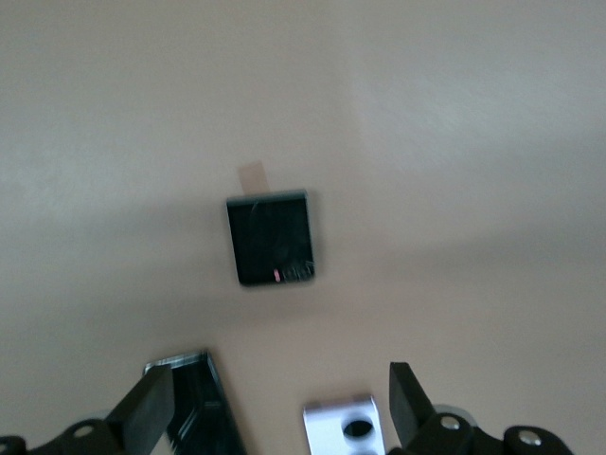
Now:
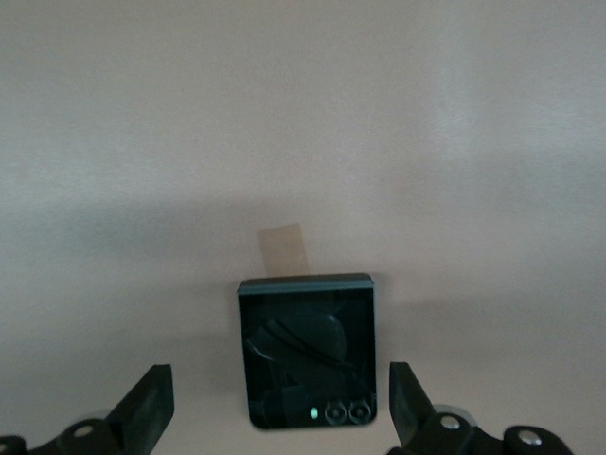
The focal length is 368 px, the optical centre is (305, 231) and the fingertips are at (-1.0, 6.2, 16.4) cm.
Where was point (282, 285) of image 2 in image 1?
[252, 197]
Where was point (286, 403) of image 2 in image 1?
[260, 267]
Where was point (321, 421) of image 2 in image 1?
[282, 278]
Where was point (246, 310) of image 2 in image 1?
[232, 213]
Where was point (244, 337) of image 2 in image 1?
[233, 230]
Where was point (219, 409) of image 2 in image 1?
[219, 287]
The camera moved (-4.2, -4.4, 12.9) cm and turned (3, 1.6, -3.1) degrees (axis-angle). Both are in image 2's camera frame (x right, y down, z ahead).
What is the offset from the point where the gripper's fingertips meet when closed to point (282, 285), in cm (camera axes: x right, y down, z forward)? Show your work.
Same point in image 1: (252, 197)
Lens distortion: small
Without the rotation = (252, 197) rotated by (-3, -1.6, 3.1) degrees = (243, 213)
Shift in y = 213 - 285 = -72 px
Pixels from centre = 213 - 231 = -18 px
Depth = (focal length * move down - pixels from centre * move ahead) / shift = (368 * (-4.4) - (-18) * 12.9) / (-72) = (-1619.2 - (-232.2)) / (-72) = -1387 / (-72) = 19.3 cm
Right of the camera = (x - centre x) * depth / focal length = (282 - 305) * 19.3 / 368 = -1.2 cm
Down from the camera = (y - centre y) * depth / focal length = (285 - 231) * 19.3 / 368 = 2.8 cm
From the fingertips = (right, down, depth) - fingertips = (-1.2, 2.8, 19.3) - (-1.0, 6.2, 16.4) = (-0.2, -3.4, 2.9) cm
Between the fingers? no
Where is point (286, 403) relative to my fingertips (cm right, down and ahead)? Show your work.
Same point in image 1: (260, 267)
Lens distortion: small
Without the rotation = (260, 267) rotated by (-3, -1.6, 3.1) degrees = (247, 284)
Shift in y = 284 - 403 = -119 px
Pixels from centre = 284 - 231 = 53 px
Depth = (focal length * move down - pixels from centre * move ahead) / shift = (368 * (-4.4) - 53 * 12.9) / (-119) = (-1619.2 - 683.7) / (-119) = -2302.9 / (-119) = 19.4 cm
Right of the camera = (x - centre x) * depth / focal length = (286 - 305) * 19.4 / 368 = -1.0 cm
Down from the camera = (y - centre y) * depth / focal length = (403 - 231) * 19.4 / 368 = 9.1 cm
From the fingertips = (right, down, depth) - fingertips = (-1.0, 9.1, 19.4) - (-1.0, 6.2, 16.4) = (0.0, 2.9, 3.0) cm
Between the fingers? no
